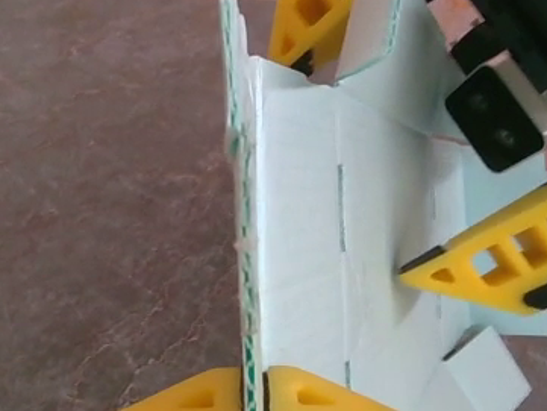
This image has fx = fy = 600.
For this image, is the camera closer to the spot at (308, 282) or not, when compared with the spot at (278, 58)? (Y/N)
Y
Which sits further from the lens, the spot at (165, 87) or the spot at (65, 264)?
the spot at (165, 87)
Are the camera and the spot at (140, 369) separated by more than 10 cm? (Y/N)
Y
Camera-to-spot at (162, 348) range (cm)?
23.4 cm
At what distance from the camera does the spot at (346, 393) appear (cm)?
8.2 cm
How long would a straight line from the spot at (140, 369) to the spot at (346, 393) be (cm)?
15.7 cm
